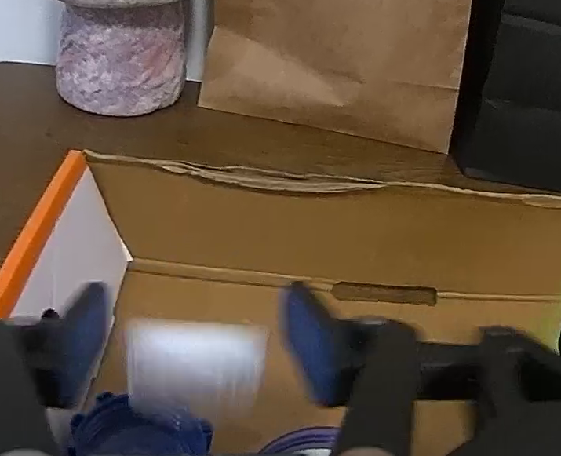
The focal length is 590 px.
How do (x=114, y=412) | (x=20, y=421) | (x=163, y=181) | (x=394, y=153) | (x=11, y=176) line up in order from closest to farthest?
(x=20, y=421) → (x=114, y=412) → (x=163, y=181) → (x=11, y=176) → (x=394, y=153)

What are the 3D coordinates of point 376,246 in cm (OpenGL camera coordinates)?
(5.0, -1.0, -30.5)

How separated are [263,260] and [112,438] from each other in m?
0.13

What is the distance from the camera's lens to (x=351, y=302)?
1.025ft

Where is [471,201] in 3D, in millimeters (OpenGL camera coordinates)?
(98, 12, -290)

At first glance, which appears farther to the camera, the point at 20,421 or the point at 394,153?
the point at 394,153

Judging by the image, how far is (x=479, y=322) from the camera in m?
0.31

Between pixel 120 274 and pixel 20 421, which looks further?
pixel 120 274

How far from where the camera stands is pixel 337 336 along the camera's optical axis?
0.363 ft

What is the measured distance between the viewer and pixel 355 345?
10.7 cm

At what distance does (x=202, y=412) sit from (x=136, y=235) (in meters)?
0.10

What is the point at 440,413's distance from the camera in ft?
0.84

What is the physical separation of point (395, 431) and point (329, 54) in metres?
0.41

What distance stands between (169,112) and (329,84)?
0.434 feet

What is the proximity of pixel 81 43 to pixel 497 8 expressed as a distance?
0.32 metres

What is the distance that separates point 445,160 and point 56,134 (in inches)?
12.12

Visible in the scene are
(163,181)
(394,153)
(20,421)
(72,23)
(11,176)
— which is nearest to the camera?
(20,421)

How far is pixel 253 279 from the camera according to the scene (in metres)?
0.31

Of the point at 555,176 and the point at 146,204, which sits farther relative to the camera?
the point at 555,176

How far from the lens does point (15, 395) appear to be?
74 millimetres

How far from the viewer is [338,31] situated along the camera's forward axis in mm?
433

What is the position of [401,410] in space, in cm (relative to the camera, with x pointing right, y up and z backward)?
(1.7, -2.6, -7.9)

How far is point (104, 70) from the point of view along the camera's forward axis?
0.42 m
